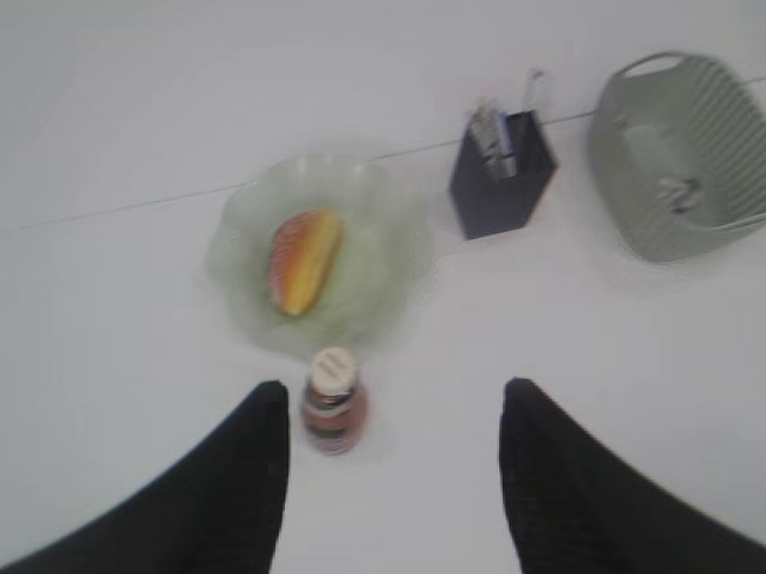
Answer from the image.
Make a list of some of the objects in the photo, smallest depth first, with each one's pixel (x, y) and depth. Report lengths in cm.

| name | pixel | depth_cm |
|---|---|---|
| brown bottle | [334, 407] | 42.9 |
| black pen holder | [484, 206] | 58.6 |
| green bowl | [387, 249] | 62.1 |
| gray plastic basket | [678, 141] | 71.5 |

